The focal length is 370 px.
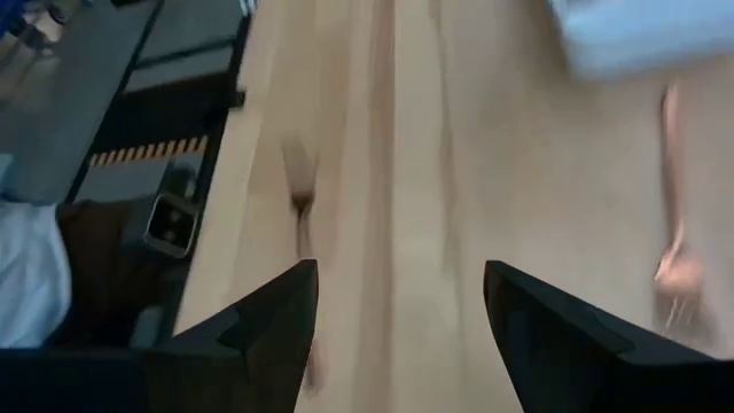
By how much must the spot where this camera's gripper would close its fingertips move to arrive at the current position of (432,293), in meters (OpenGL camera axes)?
(0.033, -0.038, -0.140)

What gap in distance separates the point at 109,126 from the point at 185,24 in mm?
780

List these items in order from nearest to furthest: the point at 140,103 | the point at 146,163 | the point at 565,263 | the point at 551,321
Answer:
the point at 551,321
the point at 565,263
the point at 146,163
the point at 140,103

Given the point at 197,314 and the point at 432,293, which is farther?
the point at 197,314

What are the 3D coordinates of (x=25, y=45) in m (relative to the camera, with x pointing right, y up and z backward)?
(-2.621, 1.249, -2.815)

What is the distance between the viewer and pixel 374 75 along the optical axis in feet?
1.164

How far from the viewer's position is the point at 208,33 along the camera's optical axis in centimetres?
210.0

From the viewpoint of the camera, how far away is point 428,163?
0.294 metres

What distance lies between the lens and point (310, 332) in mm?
94

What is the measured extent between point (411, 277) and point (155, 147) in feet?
6.129

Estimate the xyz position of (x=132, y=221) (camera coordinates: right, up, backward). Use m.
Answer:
(-0.188, -0.011, -0.292)

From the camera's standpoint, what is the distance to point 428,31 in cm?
35.7

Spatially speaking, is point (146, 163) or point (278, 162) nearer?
point (278, 162)

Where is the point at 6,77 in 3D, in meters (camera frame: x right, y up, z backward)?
(-2.698, 0.978, -2.744)

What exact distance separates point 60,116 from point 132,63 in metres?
0.560

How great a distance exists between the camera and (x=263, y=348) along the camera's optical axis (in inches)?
2.47

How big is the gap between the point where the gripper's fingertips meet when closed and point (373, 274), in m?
0.161

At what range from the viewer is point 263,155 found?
0.355 metres

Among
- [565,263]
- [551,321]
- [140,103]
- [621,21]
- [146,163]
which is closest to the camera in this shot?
[551,321]

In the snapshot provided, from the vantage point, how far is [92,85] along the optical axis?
2300 mm

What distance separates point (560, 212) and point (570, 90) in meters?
0.104

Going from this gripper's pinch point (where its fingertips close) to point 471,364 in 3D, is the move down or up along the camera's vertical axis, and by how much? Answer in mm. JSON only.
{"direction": "down", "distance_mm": 75}

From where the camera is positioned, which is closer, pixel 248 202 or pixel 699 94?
pixel 699 94

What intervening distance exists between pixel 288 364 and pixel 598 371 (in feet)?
0.189

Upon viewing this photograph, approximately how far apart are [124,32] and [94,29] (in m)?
0.404

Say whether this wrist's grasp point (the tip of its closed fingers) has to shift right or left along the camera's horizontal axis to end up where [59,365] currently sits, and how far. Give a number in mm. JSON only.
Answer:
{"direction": "left", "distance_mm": 40}

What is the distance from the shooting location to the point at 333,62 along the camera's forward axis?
14.99 inches
